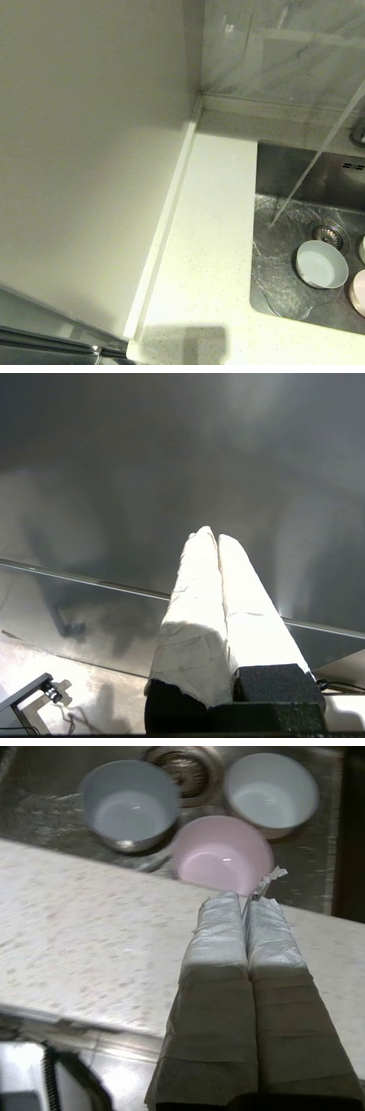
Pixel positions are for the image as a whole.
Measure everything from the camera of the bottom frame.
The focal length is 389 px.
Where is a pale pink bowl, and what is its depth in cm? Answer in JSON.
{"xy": [221, 853], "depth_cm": 51.1}
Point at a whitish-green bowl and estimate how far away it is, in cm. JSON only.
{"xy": [271, 793], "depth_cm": 56.5}
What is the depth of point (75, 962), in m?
0.23
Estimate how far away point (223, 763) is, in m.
0.58
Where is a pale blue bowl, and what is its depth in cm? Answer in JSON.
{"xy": [129, 804], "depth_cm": 53.1}
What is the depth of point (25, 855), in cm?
24.4
